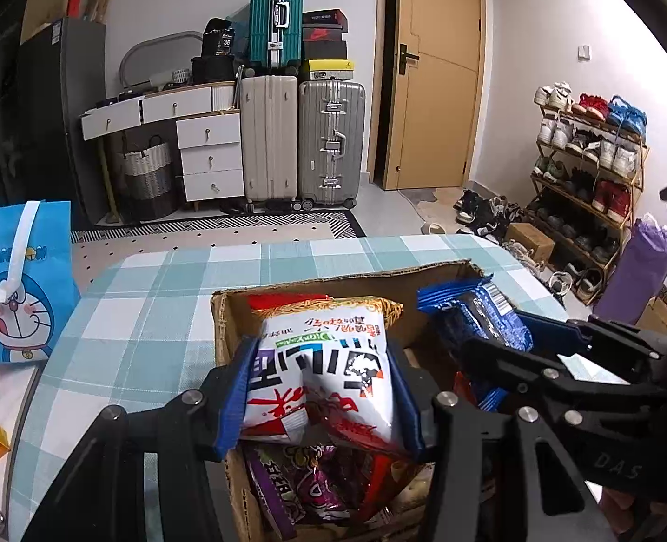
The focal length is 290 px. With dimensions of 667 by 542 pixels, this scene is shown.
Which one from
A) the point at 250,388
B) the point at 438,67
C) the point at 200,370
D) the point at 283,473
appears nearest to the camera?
the point at 250,388

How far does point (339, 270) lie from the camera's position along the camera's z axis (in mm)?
545

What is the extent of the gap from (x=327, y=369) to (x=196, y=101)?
226.3 centimetres

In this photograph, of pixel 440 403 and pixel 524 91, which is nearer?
pixel 440 403

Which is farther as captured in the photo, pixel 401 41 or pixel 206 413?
pixel 401 41

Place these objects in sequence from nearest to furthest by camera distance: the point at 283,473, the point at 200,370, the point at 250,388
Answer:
1. the point at 250,388
2. the point at 283,473
3. the point at 200,370

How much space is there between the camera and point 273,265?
1.775 ft

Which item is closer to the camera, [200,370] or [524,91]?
[200,370]

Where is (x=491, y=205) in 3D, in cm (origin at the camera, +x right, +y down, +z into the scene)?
(143.8, -59.0, 227.0)

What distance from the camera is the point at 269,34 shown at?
61.40 inches

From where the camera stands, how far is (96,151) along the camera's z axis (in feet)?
5.79

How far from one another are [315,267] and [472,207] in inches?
91.41

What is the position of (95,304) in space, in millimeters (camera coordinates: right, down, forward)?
(-446, 64, 398)

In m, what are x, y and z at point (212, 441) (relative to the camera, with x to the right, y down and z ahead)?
(-0.031, 0.045, 0.060)

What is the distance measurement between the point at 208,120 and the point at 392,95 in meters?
1.66

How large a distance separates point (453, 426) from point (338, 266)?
495 mm

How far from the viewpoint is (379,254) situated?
603 millimetres

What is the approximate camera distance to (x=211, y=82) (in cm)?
164.8

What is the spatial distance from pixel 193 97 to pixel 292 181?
3.422ft

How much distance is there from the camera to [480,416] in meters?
0.07

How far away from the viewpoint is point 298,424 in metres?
0.09

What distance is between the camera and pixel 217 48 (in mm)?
1532

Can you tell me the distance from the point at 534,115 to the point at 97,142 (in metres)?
3.98
